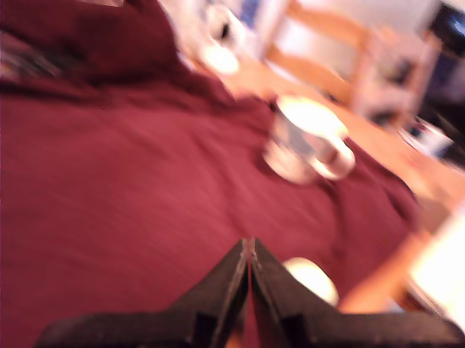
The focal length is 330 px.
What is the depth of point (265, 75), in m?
0.771
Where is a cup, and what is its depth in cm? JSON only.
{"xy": [306, 145], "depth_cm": 40.7}
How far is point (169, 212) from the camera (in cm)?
32.1
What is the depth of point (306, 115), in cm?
45.4
